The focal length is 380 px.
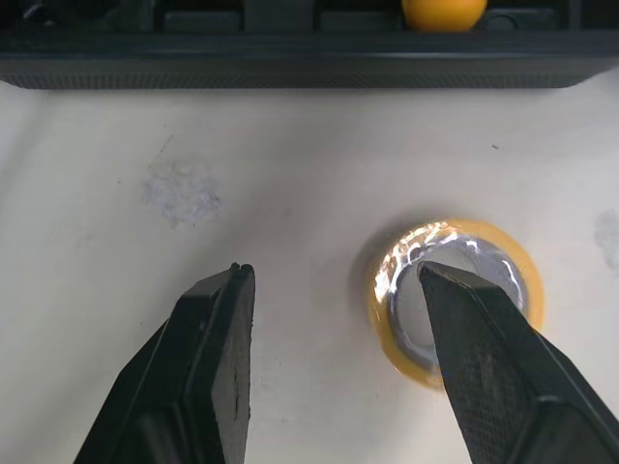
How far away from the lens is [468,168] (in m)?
0.113

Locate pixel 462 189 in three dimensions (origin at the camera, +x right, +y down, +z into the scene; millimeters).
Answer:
(46, -13, 112)

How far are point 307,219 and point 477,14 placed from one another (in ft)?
0.240

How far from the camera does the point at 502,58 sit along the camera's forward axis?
0.313 ft

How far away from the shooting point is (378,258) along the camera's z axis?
107 millimetres

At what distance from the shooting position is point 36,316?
112 millimetres

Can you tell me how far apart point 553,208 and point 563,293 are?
2.5 cm

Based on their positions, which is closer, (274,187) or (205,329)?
(205,329)

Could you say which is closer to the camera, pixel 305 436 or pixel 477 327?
pixel 477 327

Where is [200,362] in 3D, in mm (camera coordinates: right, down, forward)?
(-18, 21, 62)

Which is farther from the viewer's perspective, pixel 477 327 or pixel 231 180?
pixel 231 180

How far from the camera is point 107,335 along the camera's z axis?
11.2 centimetres

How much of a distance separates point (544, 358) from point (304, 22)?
99mm

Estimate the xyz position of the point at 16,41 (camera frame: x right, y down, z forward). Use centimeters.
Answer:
(-7.1, -4.7, 9.2)

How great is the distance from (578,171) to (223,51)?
108mm

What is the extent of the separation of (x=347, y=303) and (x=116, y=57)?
89mm

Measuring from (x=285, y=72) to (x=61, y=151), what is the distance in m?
0.072

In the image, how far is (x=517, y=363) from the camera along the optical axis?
0.061 meters

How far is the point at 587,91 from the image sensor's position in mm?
114

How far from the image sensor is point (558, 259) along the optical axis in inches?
4.40

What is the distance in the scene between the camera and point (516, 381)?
0.060m
